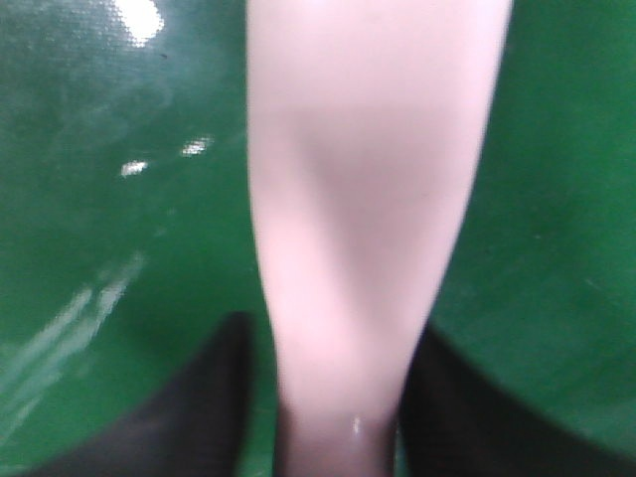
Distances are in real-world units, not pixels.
How far off is the point at x=156, y=42 from the point at x=153, y=447?
That's roughly 99 millimeters.
What is the distance between the camera and the point at x=153, y=447?
Estimated at 63 millimeters.
Estimate the camera's range to the point at x=394, y=217.
The depth is 85 millimeters.
